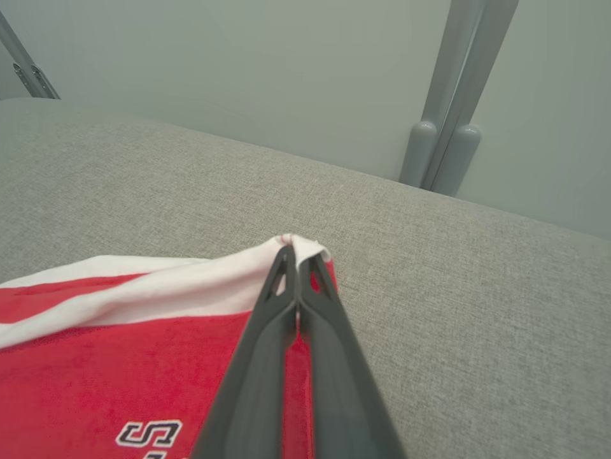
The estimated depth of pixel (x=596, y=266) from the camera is 19.2 centimetres.
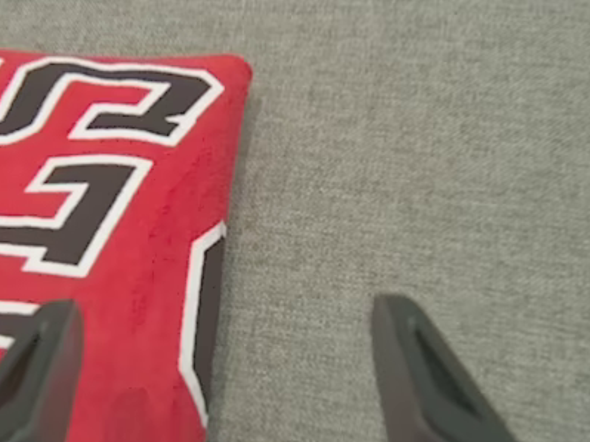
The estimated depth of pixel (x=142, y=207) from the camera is 12.6 centimetres.
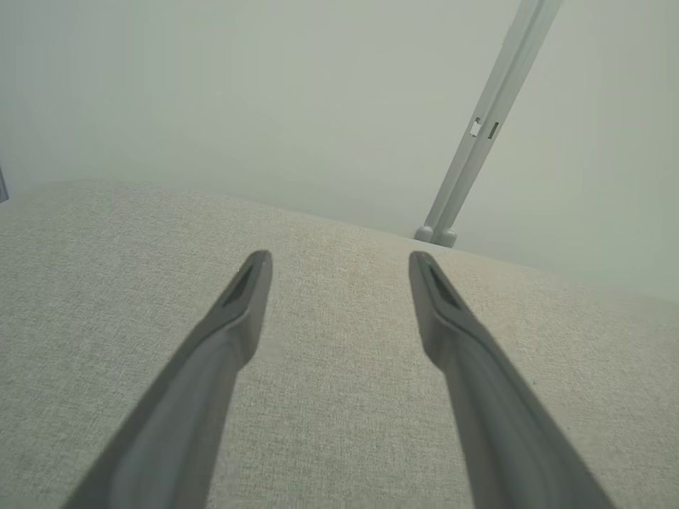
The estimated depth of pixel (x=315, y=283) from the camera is 31.7 centimetres.
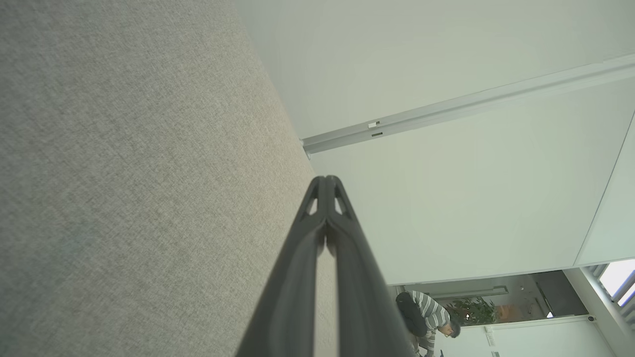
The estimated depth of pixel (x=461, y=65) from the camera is 60.6 centimetres.
